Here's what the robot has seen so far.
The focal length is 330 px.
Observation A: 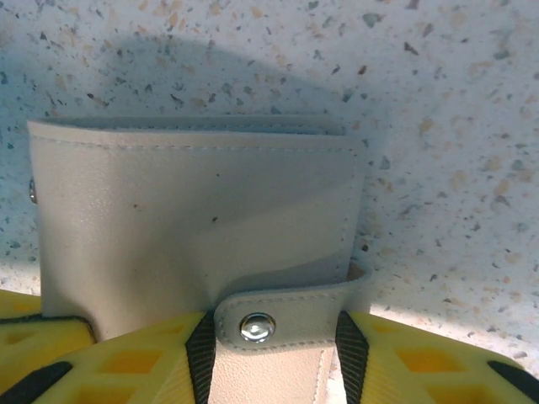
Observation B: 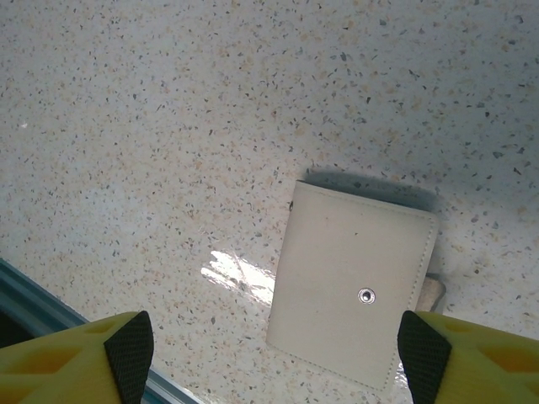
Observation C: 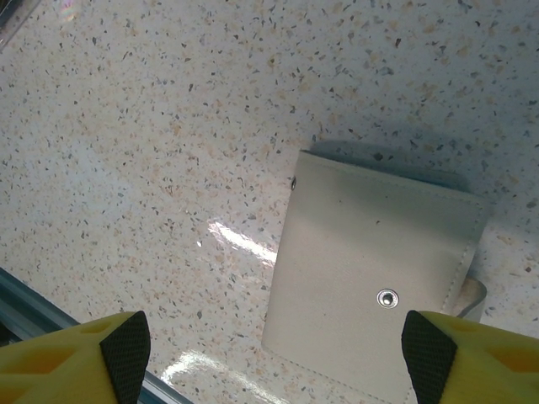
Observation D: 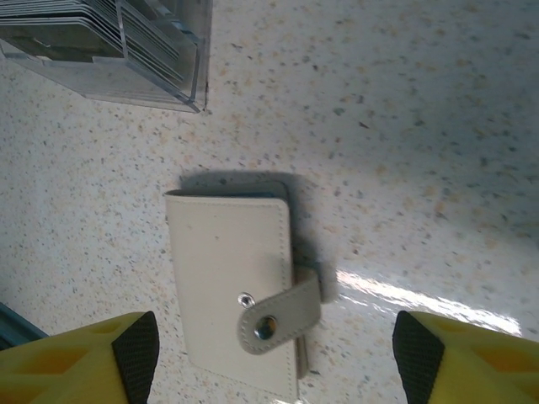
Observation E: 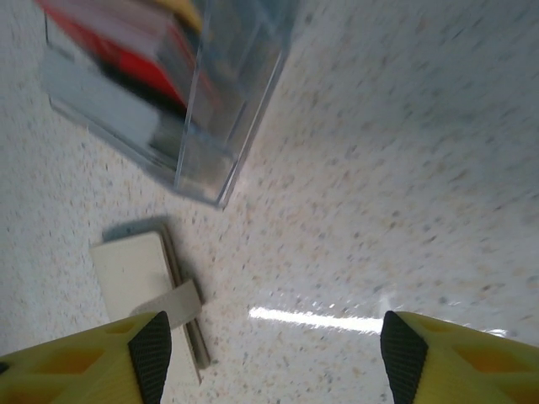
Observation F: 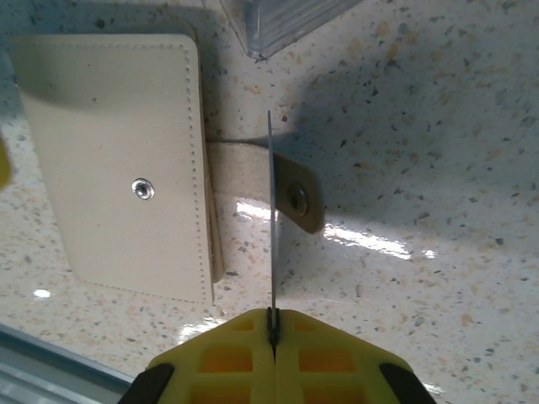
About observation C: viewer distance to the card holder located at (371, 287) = 14 centimeters.
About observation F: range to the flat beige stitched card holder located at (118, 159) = 12 centimeters.
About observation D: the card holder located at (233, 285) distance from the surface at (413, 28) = 13 centimeters.
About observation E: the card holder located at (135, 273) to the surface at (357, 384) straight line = 15 centimeters.
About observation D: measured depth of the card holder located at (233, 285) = 16 centimeters.
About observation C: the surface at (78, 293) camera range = 24 centimeters.
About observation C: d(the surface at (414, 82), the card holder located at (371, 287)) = 9 centimeters.
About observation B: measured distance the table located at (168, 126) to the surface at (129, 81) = 5 centimeters.
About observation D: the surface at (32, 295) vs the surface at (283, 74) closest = The surface at (283, 74).
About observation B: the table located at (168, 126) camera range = 24 centimeters.
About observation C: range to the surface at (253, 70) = 16 centimeters.
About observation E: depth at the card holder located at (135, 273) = 22 centimeters.
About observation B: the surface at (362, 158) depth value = 19 centimeters.
